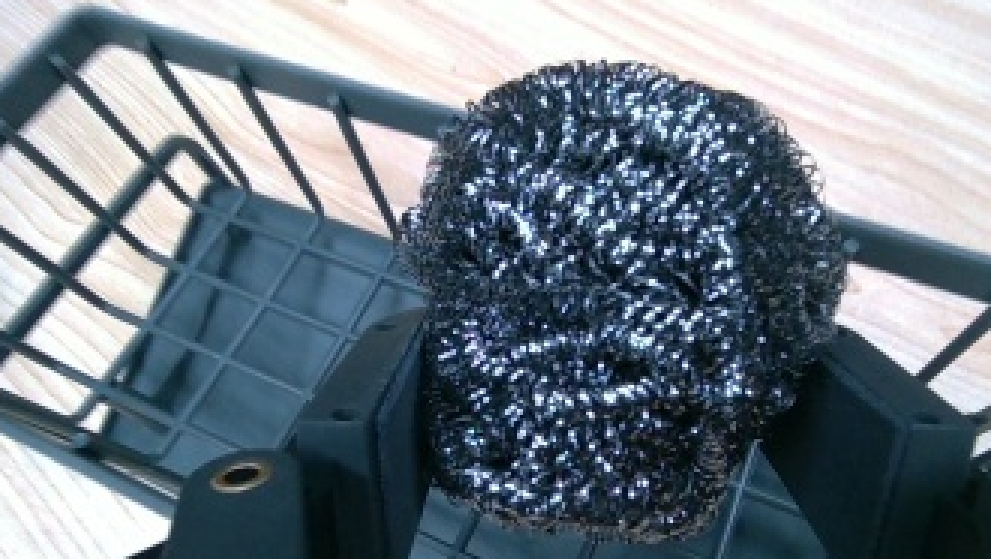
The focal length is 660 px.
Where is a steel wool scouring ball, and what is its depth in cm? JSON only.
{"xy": [620, 241], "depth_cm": 7.2}
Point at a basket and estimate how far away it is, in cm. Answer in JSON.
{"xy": [169, 284], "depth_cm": 20.3}
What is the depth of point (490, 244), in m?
0.076
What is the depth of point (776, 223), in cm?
7.4
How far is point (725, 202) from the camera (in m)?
0.071
